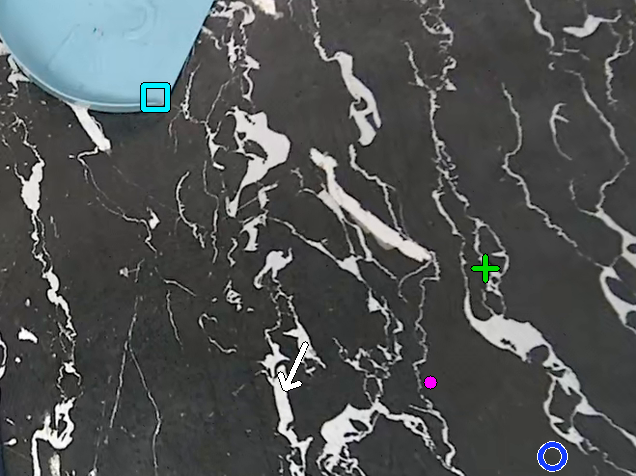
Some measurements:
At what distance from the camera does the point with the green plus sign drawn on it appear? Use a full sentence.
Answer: From the lens, the point with the green plus sign drawn on it is about 34.0 centimeters away.
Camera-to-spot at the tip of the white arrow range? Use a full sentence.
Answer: From the viewpoint of this photo, the spot at the tip of the white arrow is 31.4 centimeters away.
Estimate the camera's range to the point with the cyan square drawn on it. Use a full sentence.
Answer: Along the camera's viewing axis, the point with the cyan square drawn on it is 35.2 centimeters out.
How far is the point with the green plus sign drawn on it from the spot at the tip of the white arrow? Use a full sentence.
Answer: The segment joining the point with the green plus sign drawn on it and the spot at the tip of the white arrow has a length of 10.4 centimeters.
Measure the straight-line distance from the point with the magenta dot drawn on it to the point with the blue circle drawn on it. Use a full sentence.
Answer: A string stretched from the point with the magenta dot drawn on it to the point with the blue circle drawn on it would measure 5.1 centimeters.
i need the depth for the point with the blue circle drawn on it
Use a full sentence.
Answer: From the look of it, the point with the blue circle drawn on it is 31.7 centimeters from the camera.
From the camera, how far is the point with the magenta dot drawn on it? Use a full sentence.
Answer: The point with the magenta dot drawn on it has a depth from the camera of 32.2 centimeters.
